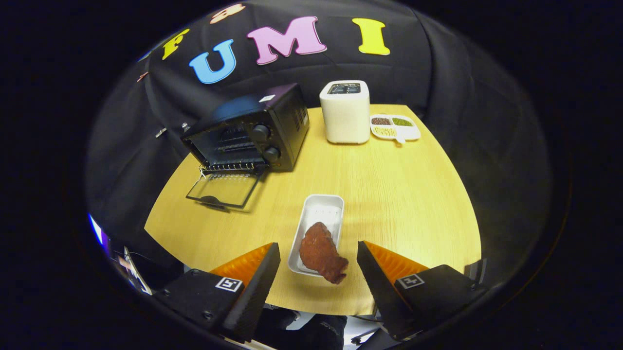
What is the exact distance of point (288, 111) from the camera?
34.3 centimetres

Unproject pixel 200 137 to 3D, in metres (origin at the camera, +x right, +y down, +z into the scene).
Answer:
(-0.370, -0.160, 0.391)

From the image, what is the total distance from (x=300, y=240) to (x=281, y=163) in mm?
223

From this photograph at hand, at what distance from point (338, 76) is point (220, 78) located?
2.055 ft

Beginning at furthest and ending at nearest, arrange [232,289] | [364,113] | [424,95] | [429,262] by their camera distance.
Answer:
[424,95] > [364,113] > [429,262] > [232,289]

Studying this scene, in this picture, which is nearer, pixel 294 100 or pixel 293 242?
pixel 293 242

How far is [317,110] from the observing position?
672 mm

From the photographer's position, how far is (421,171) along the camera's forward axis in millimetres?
320

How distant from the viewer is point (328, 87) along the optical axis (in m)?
0.394

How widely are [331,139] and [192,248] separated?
53.5cm

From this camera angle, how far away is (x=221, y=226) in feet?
1.091

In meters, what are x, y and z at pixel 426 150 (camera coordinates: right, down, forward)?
(0.308, -0.098, 0.362)

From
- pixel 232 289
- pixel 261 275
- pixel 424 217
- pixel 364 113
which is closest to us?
pixel 232 289

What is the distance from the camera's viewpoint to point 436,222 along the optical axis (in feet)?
0.745

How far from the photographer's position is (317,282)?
8.27 inches

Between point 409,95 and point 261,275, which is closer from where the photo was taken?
point 261,275

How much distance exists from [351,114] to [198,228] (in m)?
0.541

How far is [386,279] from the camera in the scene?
73 millimetres

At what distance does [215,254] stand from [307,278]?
22.5cm

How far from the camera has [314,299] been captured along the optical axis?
0.615ft

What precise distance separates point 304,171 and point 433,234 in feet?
1.104

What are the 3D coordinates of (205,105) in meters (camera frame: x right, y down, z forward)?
(-0.659, -0.520, 0.663)

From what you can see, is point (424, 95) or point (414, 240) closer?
point (414, 240)
